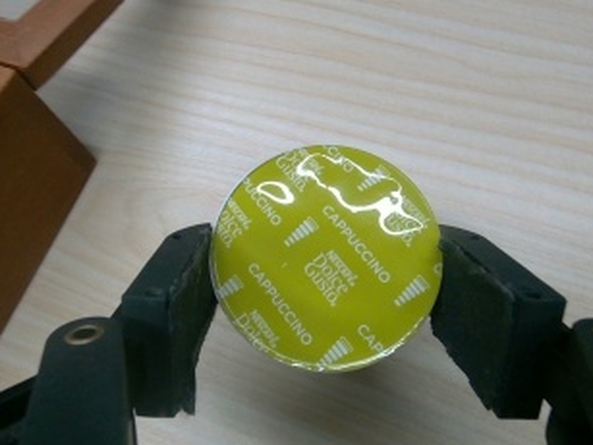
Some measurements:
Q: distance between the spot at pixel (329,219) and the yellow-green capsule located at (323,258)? 8mm
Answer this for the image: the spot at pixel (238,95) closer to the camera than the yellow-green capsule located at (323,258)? nope
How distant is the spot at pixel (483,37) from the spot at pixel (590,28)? 44mm
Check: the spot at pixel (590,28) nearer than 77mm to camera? nope
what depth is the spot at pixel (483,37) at 180mm
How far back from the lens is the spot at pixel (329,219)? 91mm
